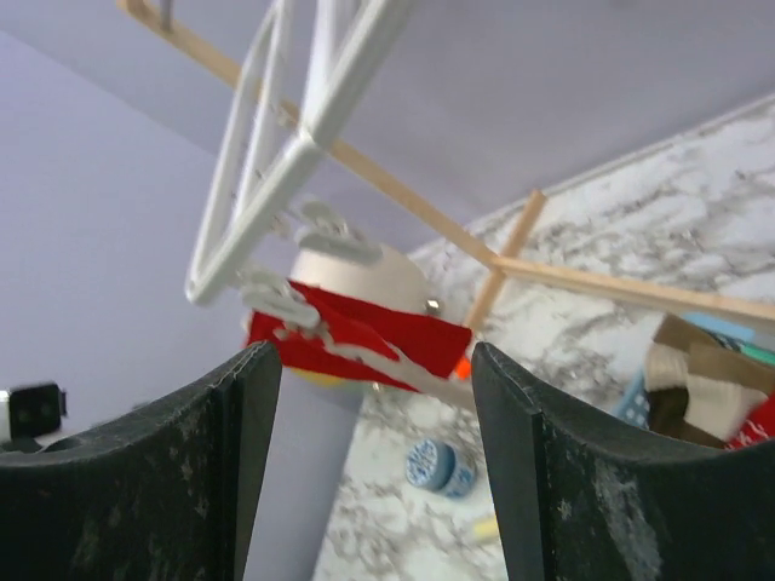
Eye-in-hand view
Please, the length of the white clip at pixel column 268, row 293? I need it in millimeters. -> 57 mm.
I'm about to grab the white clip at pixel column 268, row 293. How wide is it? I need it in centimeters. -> 2.5 cm.
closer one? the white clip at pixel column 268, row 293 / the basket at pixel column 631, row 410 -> The white clip.
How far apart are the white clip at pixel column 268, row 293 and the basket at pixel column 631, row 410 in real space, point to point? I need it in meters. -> 0.331 m.
